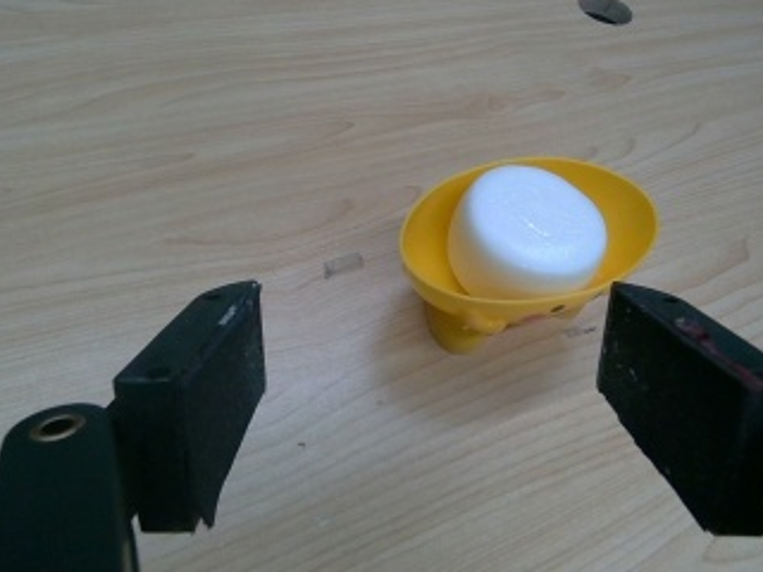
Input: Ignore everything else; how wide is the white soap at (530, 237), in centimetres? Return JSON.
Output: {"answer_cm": 6.4}
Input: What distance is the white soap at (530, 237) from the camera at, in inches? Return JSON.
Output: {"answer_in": 8.2}
